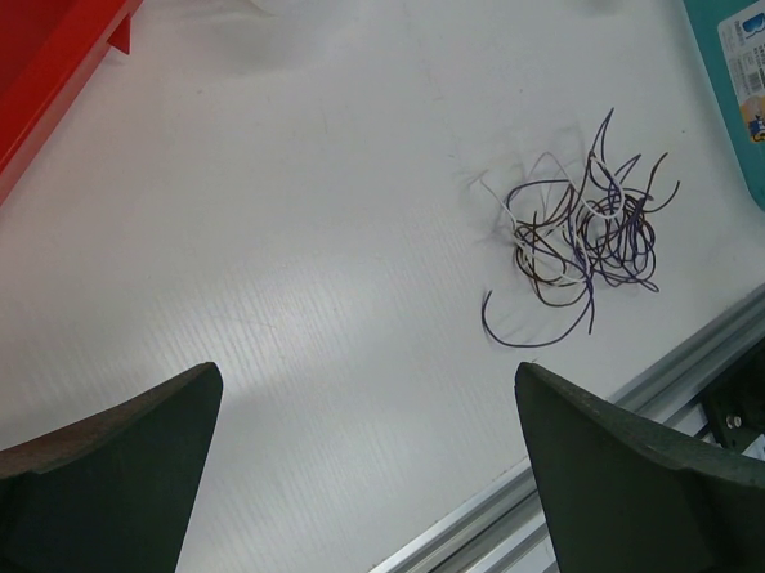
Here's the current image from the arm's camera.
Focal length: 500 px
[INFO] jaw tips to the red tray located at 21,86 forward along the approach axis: 108 mm
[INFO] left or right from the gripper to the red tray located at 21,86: Left
